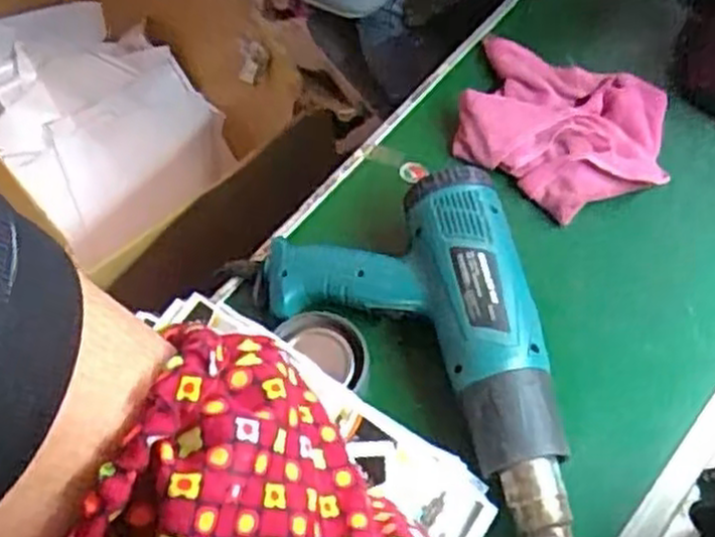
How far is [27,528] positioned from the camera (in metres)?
0.20

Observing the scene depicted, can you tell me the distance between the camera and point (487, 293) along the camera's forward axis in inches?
20.78

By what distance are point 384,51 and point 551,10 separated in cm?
30.1

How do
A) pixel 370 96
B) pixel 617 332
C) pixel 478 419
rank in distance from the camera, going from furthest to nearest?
pixel 370 96, pixel 617 332, pixel 478 419

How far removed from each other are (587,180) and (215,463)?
1.582ft

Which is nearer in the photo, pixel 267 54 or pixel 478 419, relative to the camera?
pixel 478 419

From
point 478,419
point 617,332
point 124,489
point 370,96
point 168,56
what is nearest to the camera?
point 124,489

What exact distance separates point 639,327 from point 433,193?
209 mm

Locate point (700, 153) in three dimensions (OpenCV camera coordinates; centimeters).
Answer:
(29.5, -9.9, 67.5)

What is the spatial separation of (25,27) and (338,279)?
111.5cm

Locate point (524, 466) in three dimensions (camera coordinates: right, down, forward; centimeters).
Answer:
(10.4, 12.4, 49.5)

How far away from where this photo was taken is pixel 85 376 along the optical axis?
0.669 ft

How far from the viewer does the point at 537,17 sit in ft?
2.50

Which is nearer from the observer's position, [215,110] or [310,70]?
[310,70]

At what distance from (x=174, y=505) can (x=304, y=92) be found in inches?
40.20

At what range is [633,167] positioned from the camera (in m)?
0.62

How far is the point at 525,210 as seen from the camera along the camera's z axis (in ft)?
2.13

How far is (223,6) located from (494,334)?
33.91 inches

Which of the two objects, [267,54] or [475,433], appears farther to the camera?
[267,54]

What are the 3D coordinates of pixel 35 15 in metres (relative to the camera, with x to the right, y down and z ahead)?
(-0.581, -0.457, 1.427)

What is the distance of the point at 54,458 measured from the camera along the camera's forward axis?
0.20m

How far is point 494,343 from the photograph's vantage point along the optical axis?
0.52 m

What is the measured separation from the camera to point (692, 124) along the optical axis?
678 mm
